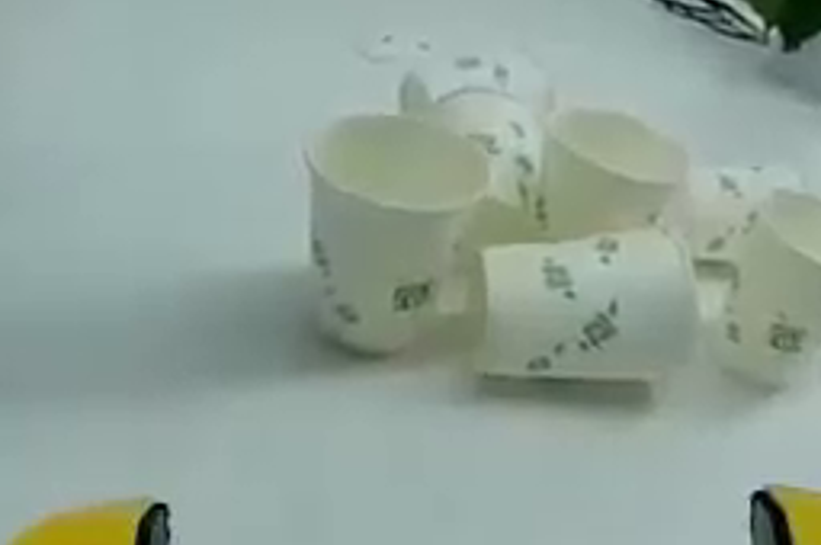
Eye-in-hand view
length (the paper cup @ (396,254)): 0.10 m
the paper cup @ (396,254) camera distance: 0.25 m
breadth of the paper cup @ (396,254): 0.06 m
